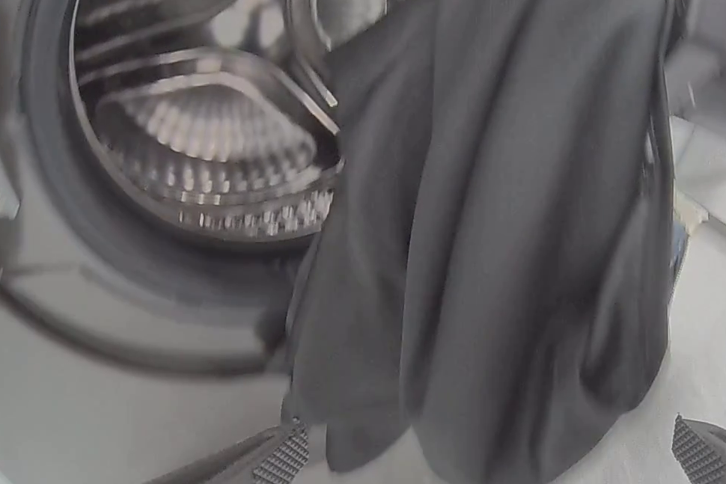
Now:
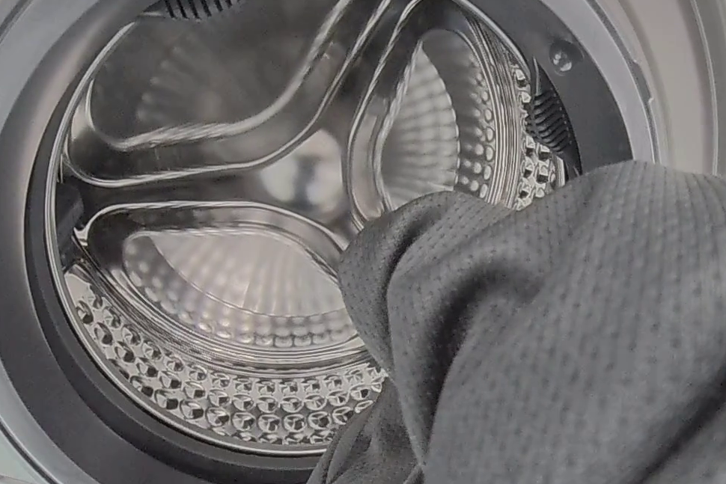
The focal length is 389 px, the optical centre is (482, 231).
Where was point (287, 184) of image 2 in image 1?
[234, 33]
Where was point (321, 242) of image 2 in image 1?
[269, 79]
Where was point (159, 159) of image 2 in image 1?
[125, 25]
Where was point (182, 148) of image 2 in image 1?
[143, 12]
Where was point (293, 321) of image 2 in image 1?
[251, 157]
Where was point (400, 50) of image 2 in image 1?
out of view
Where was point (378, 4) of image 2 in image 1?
out of view
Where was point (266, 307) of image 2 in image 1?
[227, 147]
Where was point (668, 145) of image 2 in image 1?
out of view
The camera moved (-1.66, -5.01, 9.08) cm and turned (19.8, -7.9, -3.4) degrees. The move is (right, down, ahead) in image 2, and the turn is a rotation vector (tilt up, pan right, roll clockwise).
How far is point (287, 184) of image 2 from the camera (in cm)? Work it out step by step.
Match in image 1: (234, 33)
Lens distortion: too large to triangulate
Depth ≈ 36.7 cm
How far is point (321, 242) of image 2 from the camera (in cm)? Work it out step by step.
Match in image 1: (269, 79)
Lens distortion: too large to triangulate
Depth ≈ 40.7 cm
